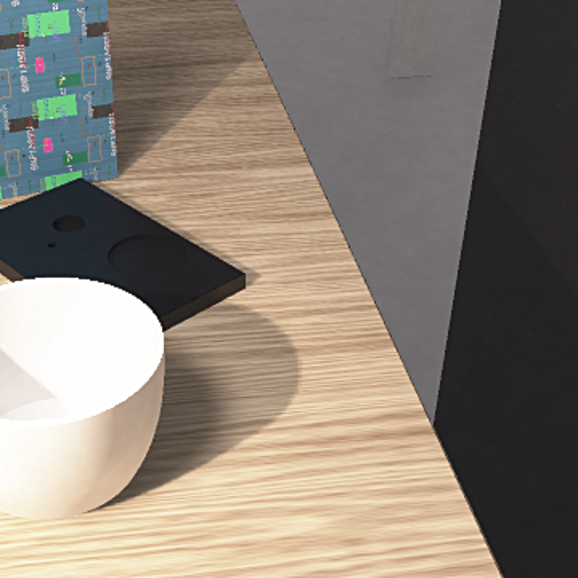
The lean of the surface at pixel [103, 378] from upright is 18 degrees.
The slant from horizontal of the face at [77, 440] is 88 degrees.
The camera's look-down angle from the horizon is 34 degrees.
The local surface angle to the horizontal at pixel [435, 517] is 0 degrees.
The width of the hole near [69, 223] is 0.02m.
